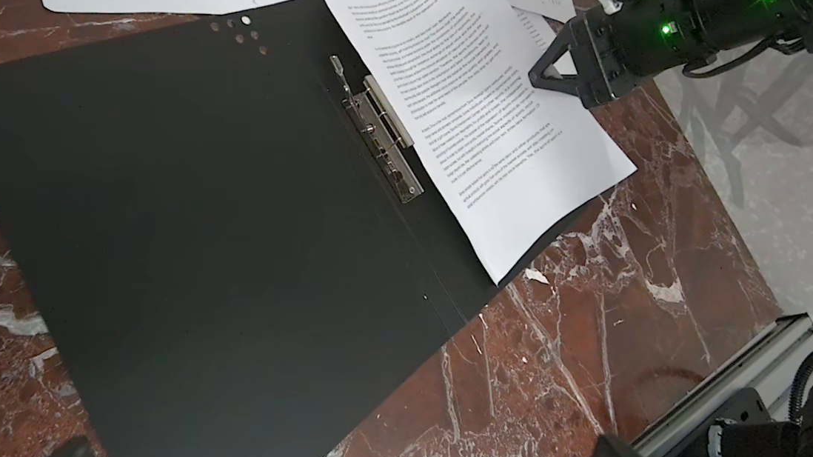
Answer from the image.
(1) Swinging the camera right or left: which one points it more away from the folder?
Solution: right
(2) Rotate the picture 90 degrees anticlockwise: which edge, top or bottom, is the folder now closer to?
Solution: bottom
